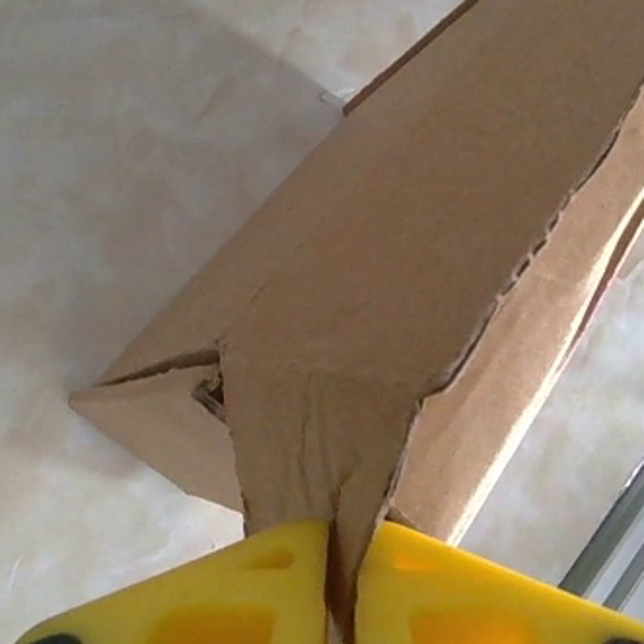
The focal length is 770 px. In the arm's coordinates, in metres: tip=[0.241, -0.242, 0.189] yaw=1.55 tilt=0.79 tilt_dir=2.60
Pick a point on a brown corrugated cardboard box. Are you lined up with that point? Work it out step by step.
Brown corrugated cardboard box: pixel (358, 360)
Where the gripper would land if lowered vertically: (95, 481)
Offset right in the image ≈ -0.006 m (measured in the arm's xy plane; from this camera angle, the point appears right of the landing spot)
Offset up in the image ≈ 0.022 m
Image right, in the arm's axes = (cos(yaw), sin(yaw)) = (cos(1.55), sin(1.55)) = (0.021, 1.000)
Image up, in the arm's axes = (-sin(yaw), cos(yaw)) = (-1.000, 0.021)
Move = offset right × image right + offset up × image up = -0.006 × (0.021, 1.000) + 0.022 × (-1.000, 0.021) = (-0.022, -0.006) m
Goal = tip + move = (0.241, -0.242) + (-0.022, -0.006) = (0.219, -0.248) m
Length of the move = √((-0.022)² + (-0.006)²) = 0.023 m
Lined up (within 0.02 m)? 0.023 ≥ 0.02, so no
